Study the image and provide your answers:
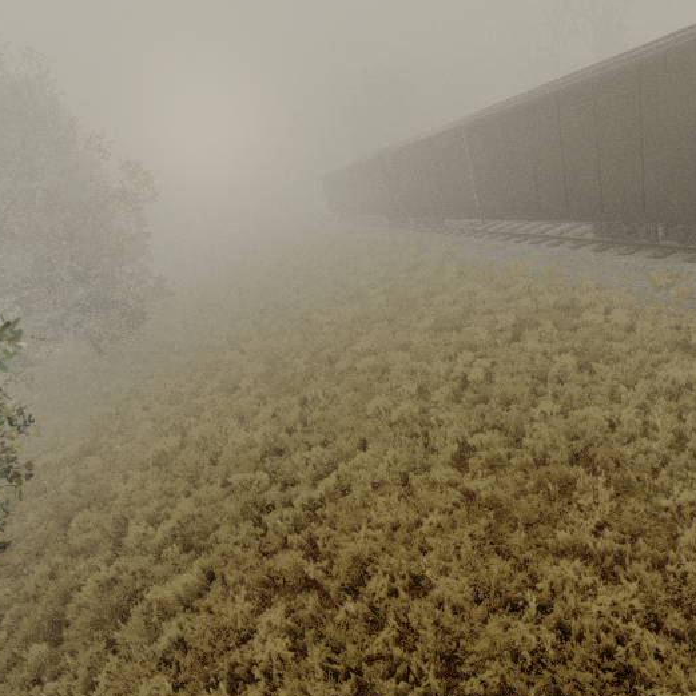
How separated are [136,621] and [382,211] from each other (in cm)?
2776

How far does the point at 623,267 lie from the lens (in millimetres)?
12336

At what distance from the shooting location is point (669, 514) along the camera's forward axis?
5.45m

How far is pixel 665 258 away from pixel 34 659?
16250mm

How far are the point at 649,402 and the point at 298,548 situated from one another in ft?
22.0

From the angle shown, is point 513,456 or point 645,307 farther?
point 645,307

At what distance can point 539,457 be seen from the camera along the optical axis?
287 inches

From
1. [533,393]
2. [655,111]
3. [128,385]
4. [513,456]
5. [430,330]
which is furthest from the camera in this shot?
[128,385]

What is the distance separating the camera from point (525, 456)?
7334mm

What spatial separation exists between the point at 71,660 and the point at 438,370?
9522mm

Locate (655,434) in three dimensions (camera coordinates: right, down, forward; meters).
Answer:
(5.19, 1.49, 7.18)

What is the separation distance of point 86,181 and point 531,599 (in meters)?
27.7

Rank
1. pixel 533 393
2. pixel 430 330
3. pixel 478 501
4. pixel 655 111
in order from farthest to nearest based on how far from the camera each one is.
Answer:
pixel 430 330
pixel 655 111
pixel 533 393
pixel 478 501

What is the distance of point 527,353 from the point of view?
33.9ft

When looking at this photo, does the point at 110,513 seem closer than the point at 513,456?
No

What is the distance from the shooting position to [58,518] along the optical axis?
10.1 m

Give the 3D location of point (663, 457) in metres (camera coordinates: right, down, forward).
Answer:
(4.96, 1.74, 6.67)

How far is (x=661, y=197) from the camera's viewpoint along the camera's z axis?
10.6 meters

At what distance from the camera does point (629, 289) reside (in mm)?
11270

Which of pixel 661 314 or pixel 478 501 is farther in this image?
pixel 661 314

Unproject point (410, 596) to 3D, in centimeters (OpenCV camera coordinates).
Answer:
(83, 332, 550)
